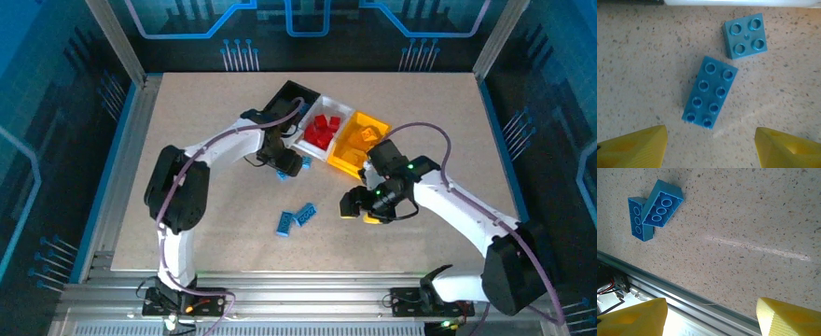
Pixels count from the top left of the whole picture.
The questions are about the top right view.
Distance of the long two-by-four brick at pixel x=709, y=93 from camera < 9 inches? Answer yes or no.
yes
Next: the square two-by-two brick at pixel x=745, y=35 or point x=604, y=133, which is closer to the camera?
the square two-by-two brick at pixel x=745, y=35
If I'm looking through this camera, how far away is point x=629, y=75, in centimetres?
14 centimetres
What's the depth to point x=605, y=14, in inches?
5 inches
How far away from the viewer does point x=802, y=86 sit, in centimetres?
14 centimetres
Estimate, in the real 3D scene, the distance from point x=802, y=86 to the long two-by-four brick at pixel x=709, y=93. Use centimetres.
10 centimetres
